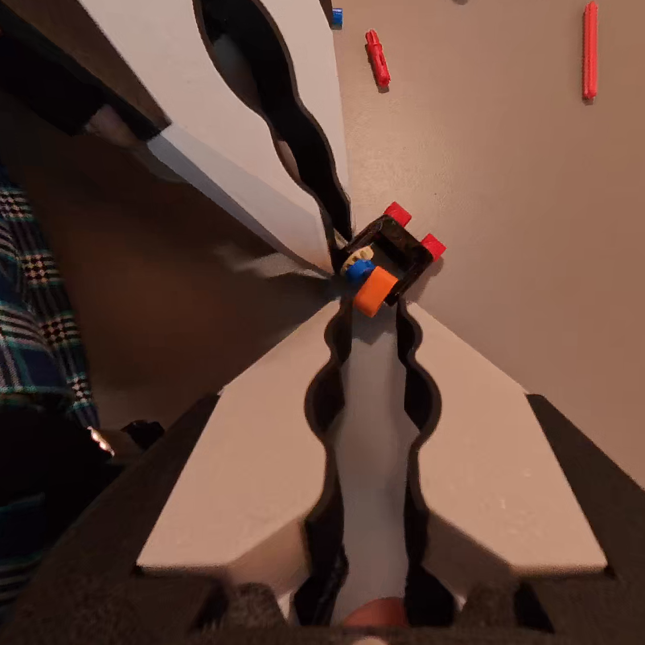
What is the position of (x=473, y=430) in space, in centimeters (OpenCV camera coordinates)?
(2.9, 2.1, 8.2)

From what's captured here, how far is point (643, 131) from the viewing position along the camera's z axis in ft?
0.574

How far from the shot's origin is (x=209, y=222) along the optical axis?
172mm

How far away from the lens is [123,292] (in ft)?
0.541

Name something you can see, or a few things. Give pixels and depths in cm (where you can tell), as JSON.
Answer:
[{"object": "red pin", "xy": [377, 58], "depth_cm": 18.4}, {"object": "blue pin", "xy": [336, 17]}, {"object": "assembly", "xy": [393, 253], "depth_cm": 15.7}, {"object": "long red axle", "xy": [590, 51], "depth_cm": 18.3}]

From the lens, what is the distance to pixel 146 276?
0.166 metres

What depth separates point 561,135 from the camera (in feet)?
0.579

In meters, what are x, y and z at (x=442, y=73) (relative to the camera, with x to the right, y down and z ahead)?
(0.051, -0.100, 0.188)

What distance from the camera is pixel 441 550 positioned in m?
0.067

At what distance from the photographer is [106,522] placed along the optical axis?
0.071 m

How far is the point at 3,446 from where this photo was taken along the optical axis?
0.092m
